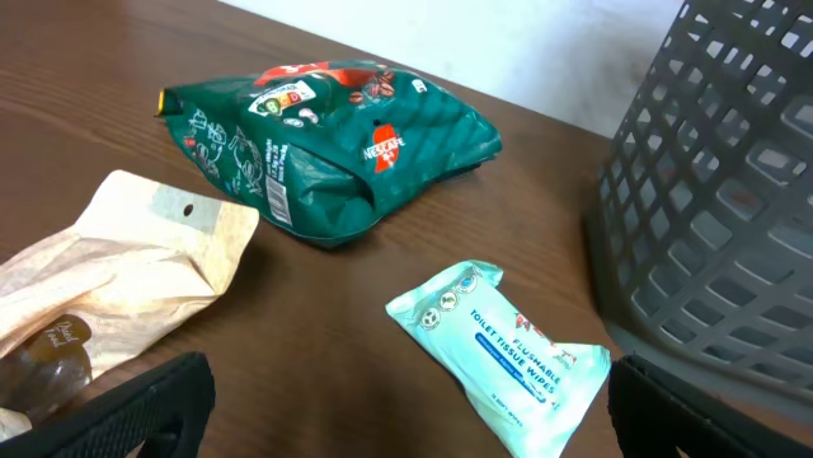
Operator: Toward the green snack bag at (323,139): must the beige pouch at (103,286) shift left or right in the frame?
(A) left
(B) right
Robot: B
Operator: Relative position in the image: is the light blue wipes packet right or left of the green snack bag at (323,139)?
(A) left
(B) right
Robot: B
Operator: Should the gripper move down or up in the image if it needs to close in on the light blue wipes packet?
(A) down
(B) up
Robot: A
Operator: vertically in the picture, does the light blue wipes packet go down or up to reach the beige pouch?
(A) up
(B) down
Robot: A
